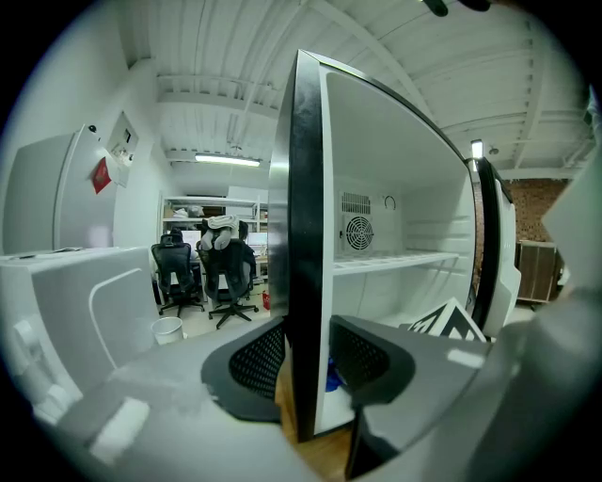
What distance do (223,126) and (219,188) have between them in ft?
5.667

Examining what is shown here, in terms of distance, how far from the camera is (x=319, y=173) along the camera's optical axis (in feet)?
0.305

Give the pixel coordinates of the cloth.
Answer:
[331,377]

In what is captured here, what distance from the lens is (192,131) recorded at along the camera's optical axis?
1716 millimetres

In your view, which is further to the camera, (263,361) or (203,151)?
(203,151)

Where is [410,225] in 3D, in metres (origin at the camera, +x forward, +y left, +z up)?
(0.359, -0.305, 0.055)

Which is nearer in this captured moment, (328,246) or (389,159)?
(328,246)

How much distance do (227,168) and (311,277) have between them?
3946 millimetres

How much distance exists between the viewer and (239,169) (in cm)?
308.9

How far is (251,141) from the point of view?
230.0 cm

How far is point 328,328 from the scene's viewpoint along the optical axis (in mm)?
91

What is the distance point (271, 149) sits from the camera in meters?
2.583

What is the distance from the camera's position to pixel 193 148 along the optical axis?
2176 millimetres

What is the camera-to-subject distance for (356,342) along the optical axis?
6.7 centimetres

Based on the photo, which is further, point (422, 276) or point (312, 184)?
point (422, 276)

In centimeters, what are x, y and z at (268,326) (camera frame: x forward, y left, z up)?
(7.8, 2.3, -5.0)

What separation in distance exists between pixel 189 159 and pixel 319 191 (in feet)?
12.498

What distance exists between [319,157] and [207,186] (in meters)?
4.135
